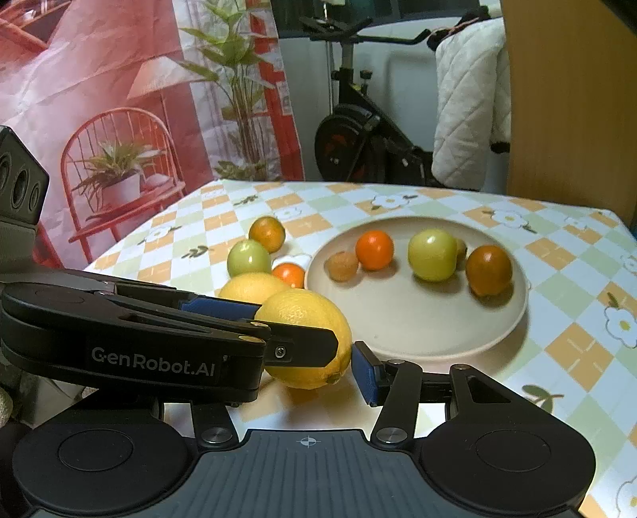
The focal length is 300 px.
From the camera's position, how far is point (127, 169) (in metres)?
0.816

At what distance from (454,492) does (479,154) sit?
0.836 m

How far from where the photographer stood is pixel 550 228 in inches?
11.83

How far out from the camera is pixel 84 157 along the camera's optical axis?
2.306 feet

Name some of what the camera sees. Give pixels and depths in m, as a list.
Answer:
- yellow lemon [306,314]: 0.142 m
- beige plate [418,326]: 0.222 m
- exercise bike [358,132]: 1.145 m

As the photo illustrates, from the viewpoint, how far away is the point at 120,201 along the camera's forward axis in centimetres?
84.8

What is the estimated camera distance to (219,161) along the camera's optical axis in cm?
100.7

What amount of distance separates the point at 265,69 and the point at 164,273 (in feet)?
3.205

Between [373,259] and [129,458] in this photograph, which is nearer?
[129,458]

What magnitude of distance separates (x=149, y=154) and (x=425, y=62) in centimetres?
119.6

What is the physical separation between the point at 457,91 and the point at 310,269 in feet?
2.261

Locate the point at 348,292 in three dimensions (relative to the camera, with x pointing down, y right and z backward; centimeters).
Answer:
(1.2, 3.8, -27.0)

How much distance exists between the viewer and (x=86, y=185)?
74.6cm

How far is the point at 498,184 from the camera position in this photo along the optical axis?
87.5cm

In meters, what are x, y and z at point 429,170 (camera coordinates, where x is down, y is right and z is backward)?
(-0.396, 0.448, -0.969)

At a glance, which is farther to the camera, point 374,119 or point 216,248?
point 374,119

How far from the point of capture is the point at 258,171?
111.3cm
